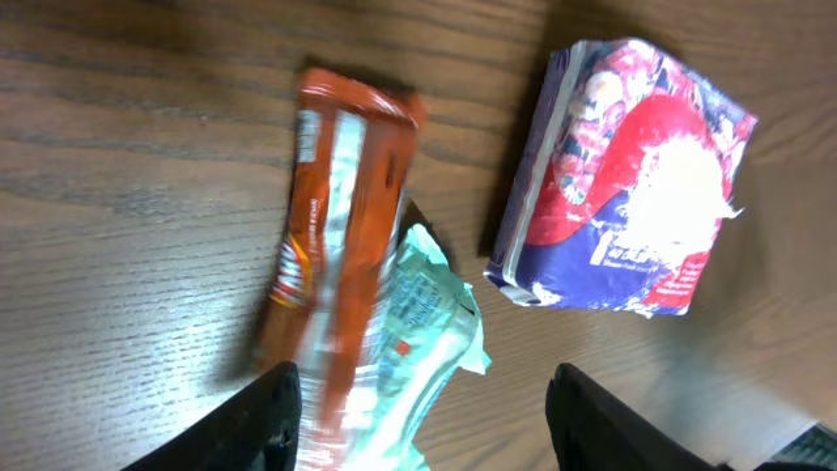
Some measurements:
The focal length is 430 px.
Prompt: I need the distance between the fingertips and the green packet at (x=432, y=338).
Response: 0.079m.

